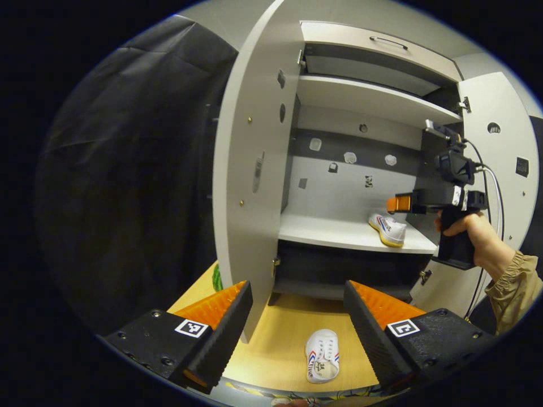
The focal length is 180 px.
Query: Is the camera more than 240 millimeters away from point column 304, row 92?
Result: yes
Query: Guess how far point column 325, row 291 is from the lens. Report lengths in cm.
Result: About 47 centimeters from the camera.
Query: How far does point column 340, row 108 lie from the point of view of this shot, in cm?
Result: About 45 centimeters from the camera.
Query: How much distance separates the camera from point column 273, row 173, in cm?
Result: Around 31 centimeters.
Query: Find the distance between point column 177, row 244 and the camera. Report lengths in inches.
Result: About 25 inches from the camera.
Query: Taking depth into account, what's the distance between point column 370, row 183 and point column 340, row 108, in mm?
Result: They're about 299 millimeters apart.
